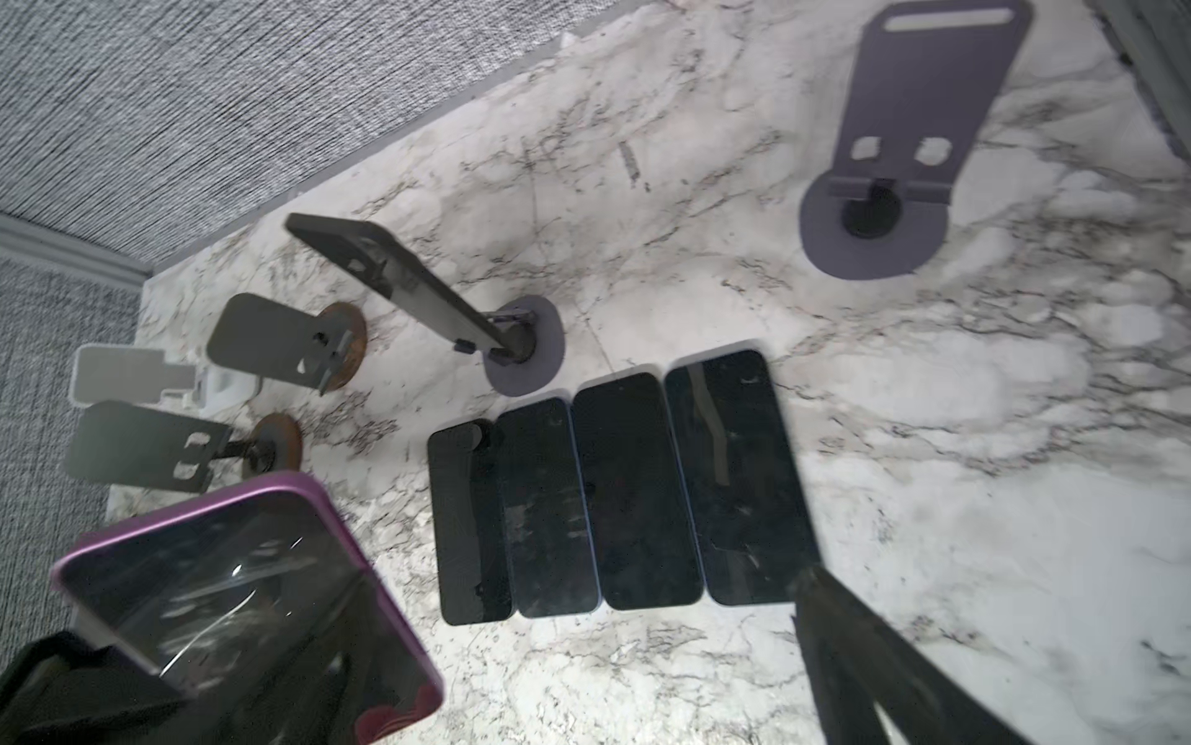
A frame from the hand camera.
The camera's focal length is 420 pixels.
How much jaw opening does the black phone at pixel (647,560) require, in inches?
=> 2.7 in
